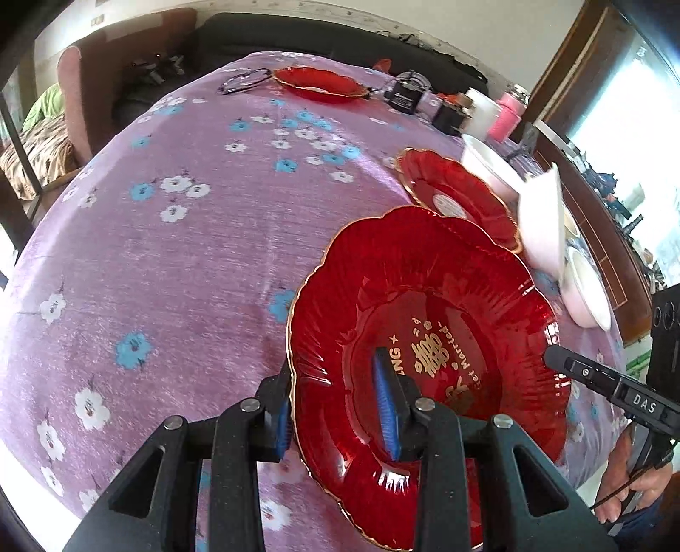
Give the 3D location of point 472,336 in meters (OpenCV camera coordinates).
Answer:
(0.098, 0.037, 0.172)

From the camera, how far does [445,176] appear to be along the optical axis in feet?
0.936

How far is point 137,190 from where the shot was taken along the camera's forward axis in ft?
0.515

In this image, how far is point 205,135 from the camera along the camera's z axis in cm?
21.5

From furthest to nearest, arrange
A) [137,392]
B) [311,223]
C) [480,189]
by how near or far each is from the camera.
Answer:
[480,189] → [311,223] → [137,392]

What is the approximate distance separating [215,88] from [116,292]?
1.123ft

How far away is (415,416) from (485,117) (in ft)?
1.900

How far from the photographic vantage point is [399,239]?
15.6 cm

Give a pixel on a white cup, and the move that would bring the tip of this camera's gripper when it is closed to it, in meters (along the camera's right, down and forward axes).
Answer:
(483, 115), offset (0.295, -0.386, 0.261)

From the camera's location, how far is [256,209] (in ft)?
0.611

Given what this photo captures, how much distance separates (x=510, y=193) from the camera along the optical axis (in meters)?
0.291

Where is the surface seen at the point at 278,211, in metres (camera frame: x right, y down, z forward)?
(-0.047, -0.058, 0.192)

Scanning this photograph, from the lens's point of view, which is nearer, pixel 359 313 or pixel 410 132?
pixel 359 313

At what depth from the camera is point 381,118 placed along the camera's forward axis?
349mm

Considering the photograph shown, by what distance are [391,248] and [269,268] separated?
7.8cm

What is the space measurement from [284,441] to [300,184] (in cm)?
20.2

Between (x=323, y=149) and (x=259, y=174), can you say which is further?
(x=323, y=149)

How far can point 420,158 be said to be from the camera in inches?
10.54

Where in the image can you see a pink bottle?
(508, 115)

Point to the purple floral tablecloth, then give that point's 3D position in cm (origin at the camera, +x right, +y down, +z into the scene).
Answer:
(191, 238), at (-10.1, -3.3, 15.6)

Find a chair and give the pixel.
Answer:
(77, 94)
